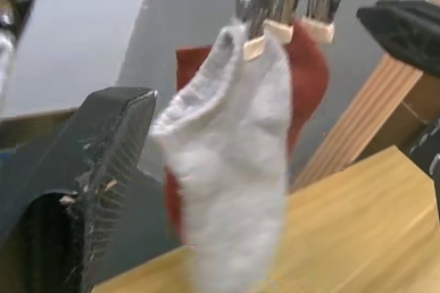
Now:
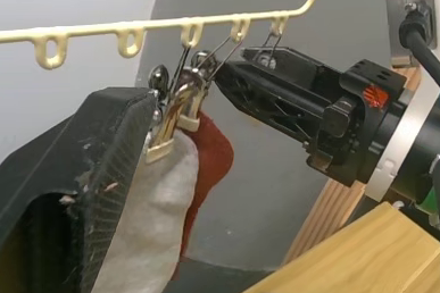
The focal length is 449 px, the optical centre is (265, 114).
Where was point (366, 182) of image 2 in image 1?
moved
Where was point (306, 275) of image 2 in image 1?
[314, 205]
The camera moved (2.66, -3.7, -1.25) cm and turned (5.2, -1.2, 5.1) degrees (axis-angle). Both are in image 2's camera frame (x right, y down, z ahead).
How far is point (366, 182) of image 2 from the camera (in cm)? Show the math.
Same point in image 1: it moved, so can't triangulate
Estimated depth ~ 21.2 cm
